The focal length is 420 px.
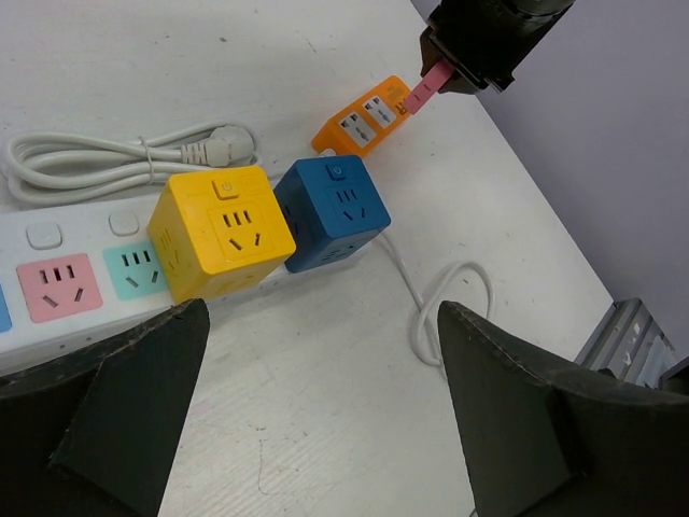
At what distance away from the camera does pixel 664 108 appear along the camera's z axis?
543mm

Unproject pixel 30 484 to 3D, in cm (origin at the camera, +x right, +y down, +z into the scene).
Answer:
(-4.9, 3.6, 6.8)

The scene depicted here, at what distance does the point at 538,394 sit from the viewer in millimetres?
76

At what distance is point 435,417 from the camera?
0.361 m

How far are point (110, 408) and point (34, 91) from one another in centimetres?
30.3

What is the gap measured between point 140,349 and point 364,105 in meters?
0.389

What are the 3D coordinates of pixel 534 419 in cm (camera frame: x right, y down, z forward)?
(3.7, 2.9, 7.8)

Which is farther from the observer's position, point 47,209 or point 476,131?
point 476,131

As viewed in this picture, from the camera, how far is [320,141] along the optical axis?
40.8cm

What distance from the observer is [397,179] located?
0.465m

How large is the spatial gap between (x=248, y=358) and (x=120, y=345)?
0.667 feet

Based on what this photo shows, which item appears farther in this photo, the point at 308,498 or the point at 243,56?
the point at 243,56

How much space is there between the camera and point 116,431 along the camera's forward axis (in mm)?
91

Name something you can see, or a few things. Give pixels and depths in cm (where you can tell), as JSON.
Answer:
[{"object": "white strip", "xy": [28, 232], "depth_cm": 22.8}, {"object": "blue cube", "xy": [331, 210], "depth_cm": 27.2}, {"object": "yellow cube", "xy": [221, 232], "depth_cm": 22.4}, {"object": "coiled white cord", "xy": [97, 163]}]

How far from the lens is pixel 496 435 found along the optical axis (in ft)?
0.314

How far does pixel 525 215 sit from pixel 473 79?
0.304 meters

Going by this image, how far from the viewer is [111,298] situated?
23.8 centimetres

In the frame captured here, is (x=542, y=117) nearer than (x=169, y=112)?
No
